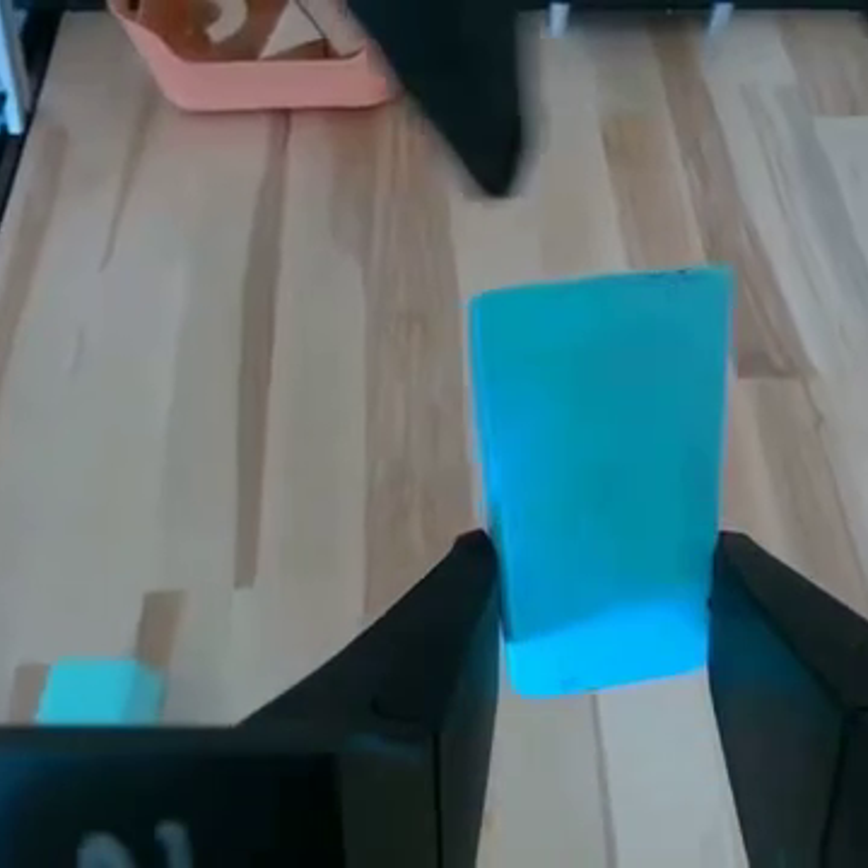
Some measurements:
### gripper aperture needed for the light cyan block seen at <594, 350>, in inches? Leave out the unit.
1.1

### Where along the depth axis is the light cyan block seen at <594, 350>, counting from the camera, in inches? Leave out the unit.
3.5

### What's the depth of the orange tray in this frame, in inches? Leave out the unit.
16.7

